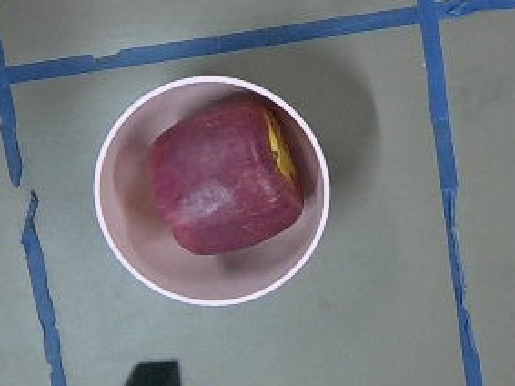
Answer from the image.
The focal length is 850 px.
1. Would you mind estimating how wide the small deep pink bowl at (204,279) is?
11.7 cm
